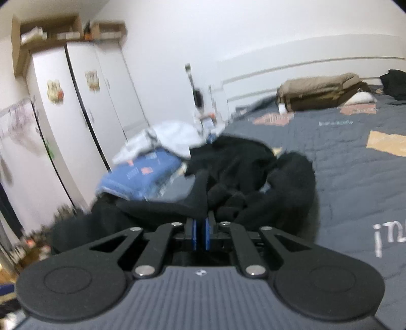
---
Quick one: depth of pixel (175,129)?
100.9 cm.
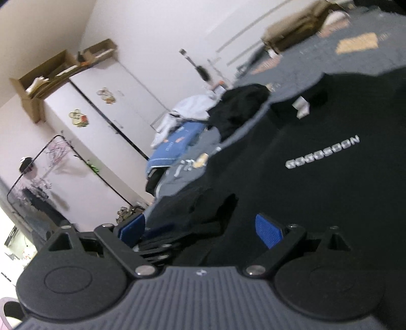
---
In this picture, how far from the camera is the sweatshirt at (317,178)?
23.0 cm.
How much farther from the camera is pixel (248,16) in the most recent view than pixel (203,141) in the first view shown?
17.9 cm.
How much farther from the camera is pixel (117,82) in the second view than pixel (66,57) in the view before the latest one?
76.6 cm.
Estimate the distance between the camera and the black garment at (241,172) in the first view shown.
47.2 cm.
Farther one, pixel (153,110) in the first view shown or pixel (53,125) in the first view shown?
Pixel (153,110) in the first view shown.
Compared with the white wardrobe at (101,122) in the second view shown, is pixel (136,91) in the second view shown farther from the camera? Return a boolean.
True
